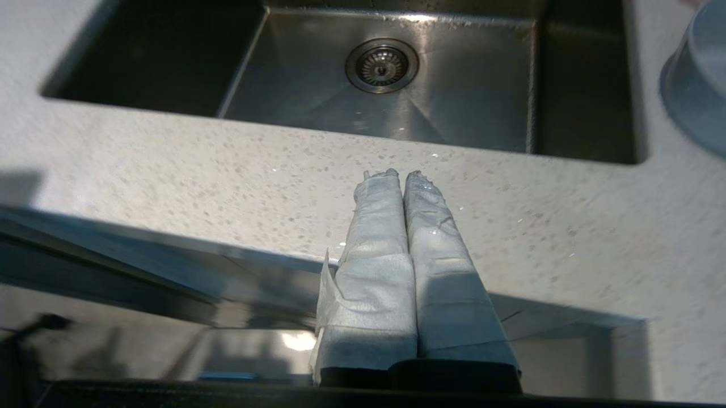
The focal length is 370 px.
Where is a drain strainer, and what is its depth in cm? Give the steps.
Location: (382, 64)
Opposite edges: (345, 66), (417, 66)
Apparent size = 417 − 345 = 72 px
Actual size ≈ 12.2 cm
Distance = focal length × actual size / apparent size = 370 × 12.2 / 72 = 62.7 cm
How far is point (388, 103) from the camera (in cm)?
58.2
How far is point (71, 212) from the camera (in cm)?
27.9
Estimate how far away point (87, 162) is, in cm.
29.6
